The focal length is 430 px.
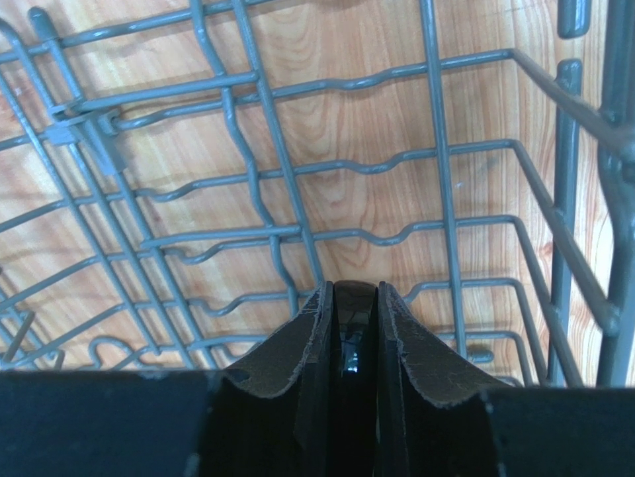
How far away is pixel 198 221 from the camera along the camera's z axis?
7.62 inches

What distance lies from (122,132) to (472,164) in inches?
5.44

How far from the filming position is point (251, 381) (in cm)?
7.0

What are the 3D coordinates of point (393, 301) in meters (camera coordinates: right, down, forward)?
(0.022, 0.018, 0.120)

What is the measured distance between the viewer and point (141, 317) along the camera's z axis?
23.3cm

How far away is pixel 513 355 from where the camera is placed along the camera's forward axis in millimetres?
193

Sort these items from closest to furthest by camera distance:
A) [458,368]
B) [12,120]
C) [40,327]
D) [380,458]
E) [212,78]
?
1. [458,368]
2. [380,458]
3. [212,78]
4. [12,120]
5. [40,327]

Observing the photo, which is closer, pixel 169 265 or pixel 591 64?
pixel 591 64

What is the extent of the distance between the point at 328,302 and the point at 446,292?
83mm

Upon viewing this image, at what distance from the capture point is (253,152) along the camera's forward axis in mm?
172

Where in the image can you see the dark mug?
(355, 342)

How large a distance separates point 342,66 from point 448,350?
0.341 feet

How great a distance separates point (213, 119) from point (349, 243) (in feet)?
0.238

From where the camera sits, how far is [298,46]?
148mm

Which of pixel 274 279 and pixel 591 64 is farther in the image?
pixel 274 279

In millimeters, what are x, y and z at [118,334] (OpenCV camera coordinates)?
(-108, 53, 245)

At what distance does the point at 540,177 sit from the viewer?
14.8 cm

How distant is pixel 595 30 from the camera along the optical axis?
125mm
